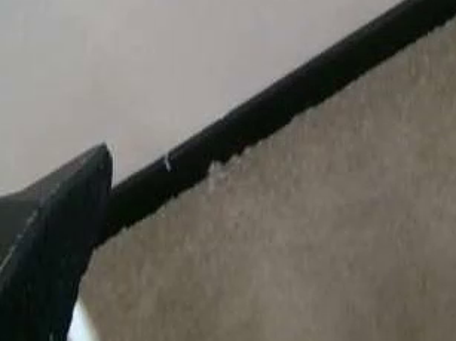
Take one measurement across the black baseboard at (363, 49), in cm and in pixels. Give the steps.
Actual size ~ 4.7 cm
Edges: (353, 33), (374, 66)
Size in pixels = sqrt((374 - 353)**2 + (66 - 33)**2) = 39 px
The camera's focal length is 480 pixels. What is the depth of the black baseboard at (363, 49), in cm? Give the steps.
Distance = focal length * actual size / size in pixels = 480 * 4.7 / 39 = 57.8 cm
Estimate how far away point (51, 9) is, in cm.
45.4
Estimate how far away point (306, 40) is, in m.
0.578
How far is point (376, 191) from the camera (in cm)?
54.3
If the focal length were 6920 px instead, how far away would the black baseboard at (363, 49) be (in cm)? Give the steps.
Distance = focal length * actual size / size in pixels = 6920 * 4.7 / 39 = 833.9 cm
